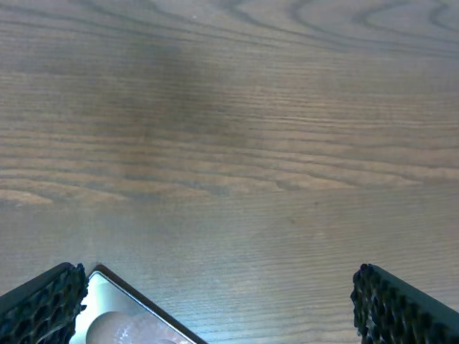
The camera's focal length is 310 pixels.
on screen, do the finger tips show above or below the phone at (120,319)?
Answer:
above
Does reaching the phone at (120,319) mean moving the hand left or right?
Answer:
left
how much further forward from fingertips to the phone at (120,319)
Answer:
roughly 134 millimetres
